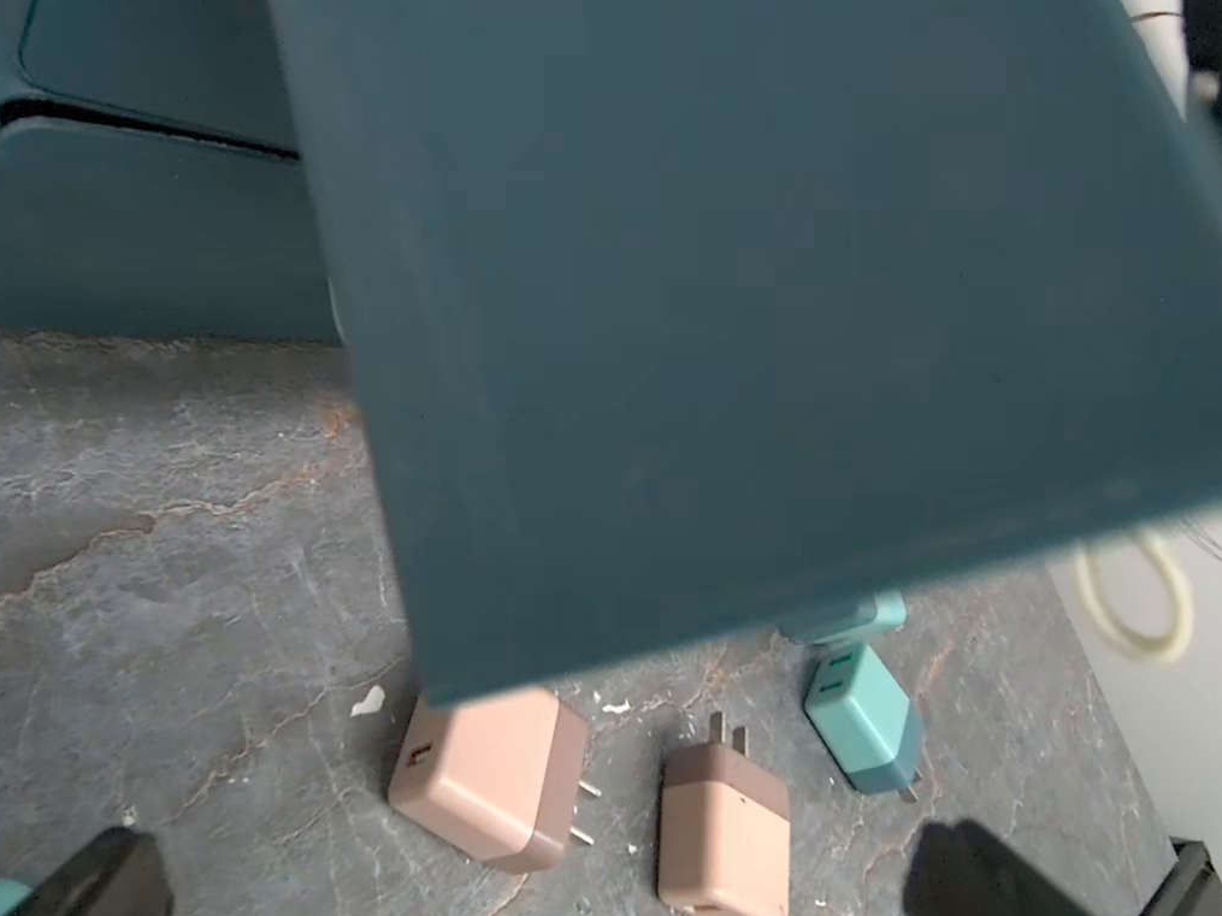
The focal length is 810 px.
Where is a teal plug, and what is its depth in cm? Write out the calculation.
Pixel: (861, 710)
Endpoints: (832, 755), (913, 702)
Apparent size = sqrt((913 - 832)^2 + (755 - 702)^2) = 97 px
Real size ≈ 4.4 cm
Depth = focal length * real size / apparent size = 810 * 4.4 / 97 = 36.7 cm
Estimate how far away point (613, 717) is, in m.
0.284
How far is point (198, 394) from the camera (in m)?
0.229
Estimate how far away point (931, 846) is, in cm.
9.3
